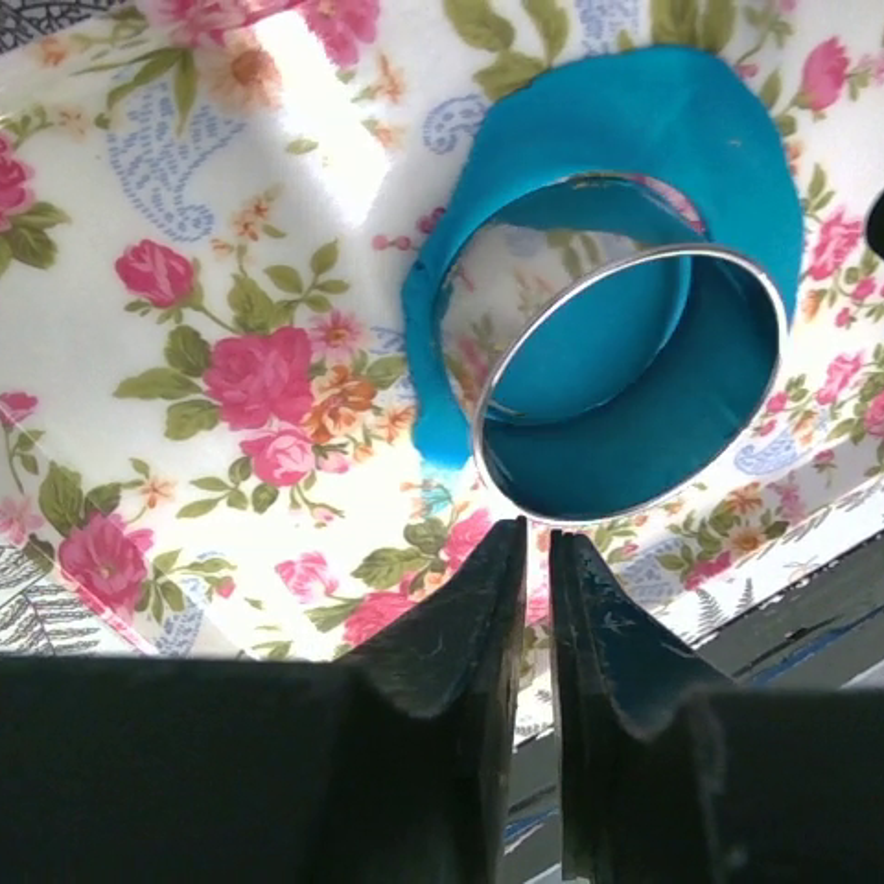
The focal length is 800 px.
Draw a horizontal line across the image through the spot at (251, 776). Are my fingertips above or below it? Above.
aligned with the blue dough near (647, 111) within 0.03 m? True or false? False.
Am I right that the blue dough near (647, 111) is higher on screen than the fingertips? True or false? True.
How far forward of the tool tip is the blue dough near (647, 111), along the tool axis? 8.3 cm.
